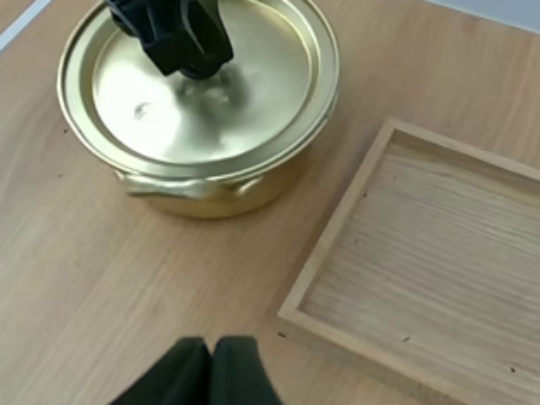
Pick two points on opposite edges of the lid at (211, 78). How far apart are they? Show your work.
Physical size ~ 17.0 cm
Opposite edges: (71, 124), (334, 38)
Apparent size = sqrt((334 - 71)**2 + (124 - 38)**2) = 277 px
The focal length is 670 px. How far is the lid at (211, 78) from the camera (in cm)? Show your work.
Depth = focal length * physical size / apparent size = 670 * 17.0 / 277 = 41.1 cm
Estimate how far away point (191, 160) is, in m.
0.377
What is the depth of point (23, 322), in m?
0.402
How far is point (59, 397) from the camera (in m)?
0.375
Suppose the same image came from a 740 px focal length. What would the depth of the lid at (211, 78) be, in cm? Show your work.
Depth = focal length * physical size / apparent size = 740 * 17.0 / 277 = 45.4 cm
